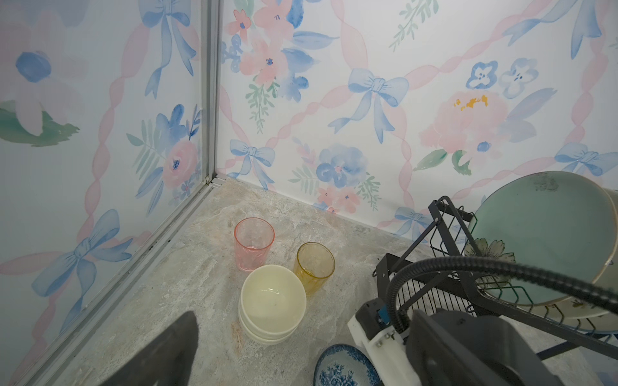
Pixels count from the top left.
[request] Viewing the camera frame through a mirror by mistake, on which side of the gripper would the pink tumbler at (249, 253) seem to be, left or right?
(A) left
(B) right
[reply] (B)
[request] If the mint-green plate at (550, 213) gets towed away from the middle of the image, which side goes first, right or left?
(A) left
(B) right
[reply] (B)
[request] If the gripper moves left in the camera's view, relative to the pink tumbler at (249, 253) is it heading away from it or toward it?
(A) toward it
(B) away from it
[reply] (A)
